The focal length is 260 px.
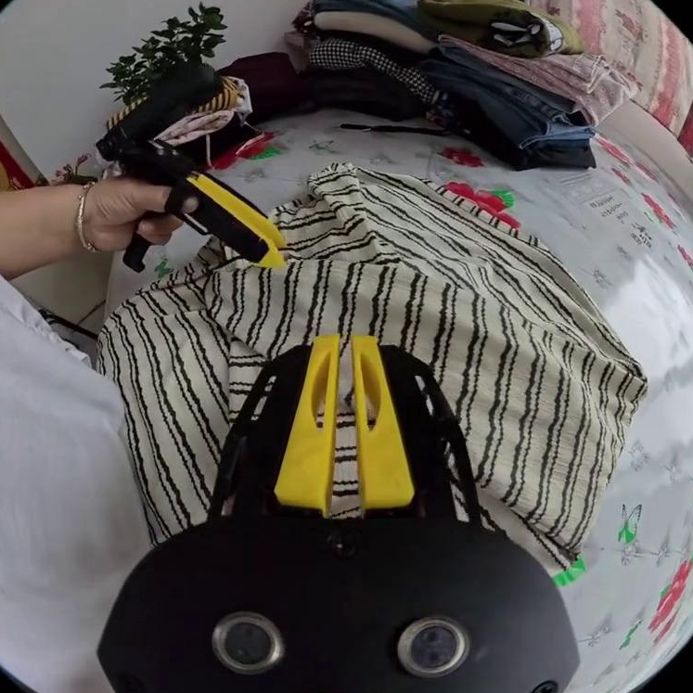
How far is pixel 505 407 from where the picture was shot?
231mm

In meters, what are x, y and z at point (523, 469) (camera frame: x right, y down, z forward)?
(0.174, 0.120, 0.206)

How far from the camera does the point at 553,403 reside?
0.722ft

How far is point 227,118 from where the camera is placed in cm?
48.2

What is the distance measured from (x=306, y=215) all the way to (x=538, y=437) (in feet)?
1.301

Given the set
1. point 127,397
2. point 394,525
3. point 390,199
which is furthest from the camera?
point 390,199

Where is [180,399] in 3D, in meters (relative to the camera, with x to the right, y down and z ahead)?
(-0.202, 0.065, 0.277)

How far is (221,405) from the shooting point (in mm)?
273

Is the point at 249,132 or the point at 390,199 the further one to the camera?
the point at 249,132

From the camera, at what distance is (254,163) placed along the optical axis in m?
0.535

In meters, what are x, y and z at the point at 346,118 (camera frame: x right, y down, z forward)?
(0.009, -0.700, 0.624)

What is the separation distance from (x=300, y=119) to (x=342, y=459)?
0.954 meters

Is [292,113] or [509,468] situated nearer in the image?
[509,468]

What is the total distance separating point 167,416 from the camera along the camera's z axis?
0.881ft

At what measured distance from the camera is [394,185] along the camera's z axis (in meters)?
0.425

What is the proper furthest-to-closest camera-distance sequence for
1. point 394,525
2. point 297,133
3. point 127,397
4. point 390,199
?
point 297,133
point 390,199
point 127,397
point 394,525

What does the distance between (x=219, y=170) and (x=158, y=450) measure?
0.668m

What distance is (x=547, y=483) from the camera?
0.196 metres

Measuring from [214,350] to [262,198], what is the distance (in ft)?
1.119

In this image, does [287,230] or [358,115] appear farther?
[358,115]

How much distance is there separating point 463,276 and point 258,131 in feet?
2.592

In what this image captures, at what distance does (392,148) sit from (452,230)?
12.83 inches

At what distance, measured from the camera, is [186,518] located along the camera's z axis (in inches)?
8.50
